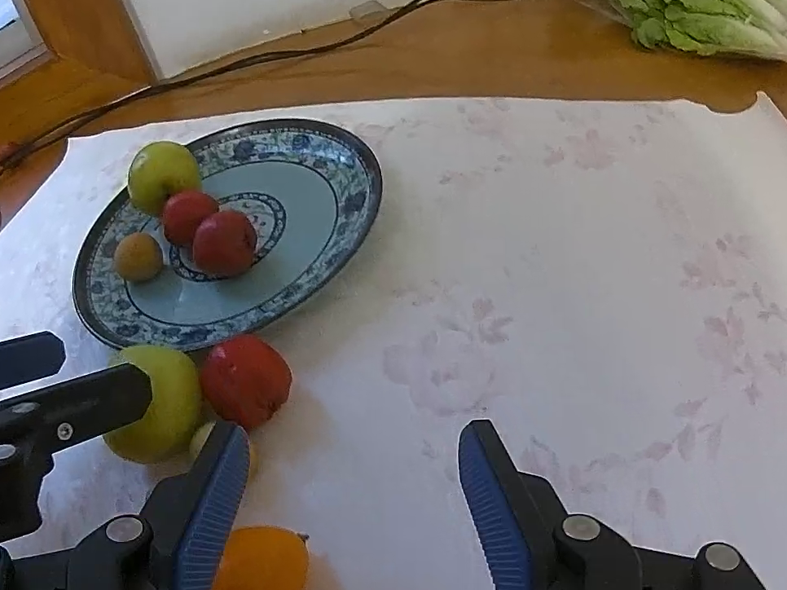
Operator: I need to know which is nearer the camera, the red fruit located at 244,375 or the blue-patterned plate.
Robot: The red fruit is closer.
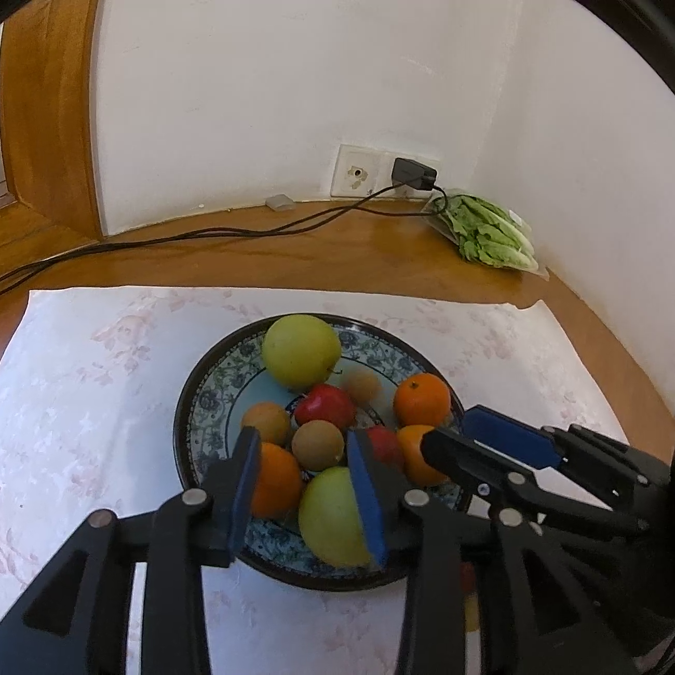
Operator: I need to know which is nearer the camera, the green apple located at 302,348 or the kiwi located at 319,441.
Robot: The kiwi is closer.
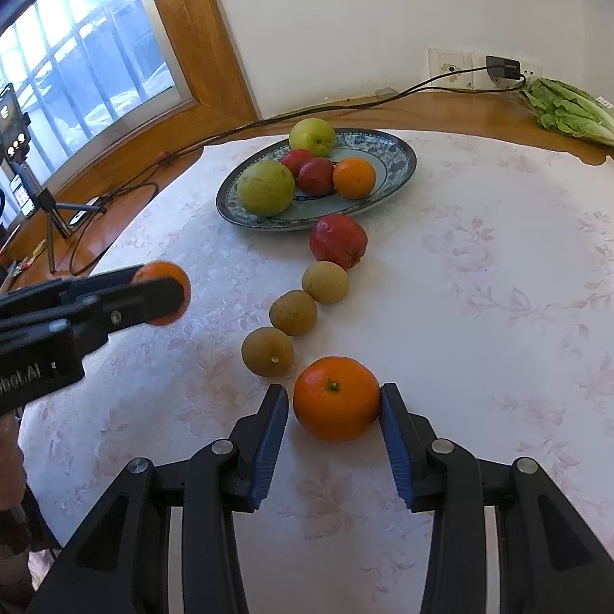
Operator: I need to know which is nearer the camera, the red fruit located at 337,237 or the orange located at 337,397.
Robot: The orange is closer.
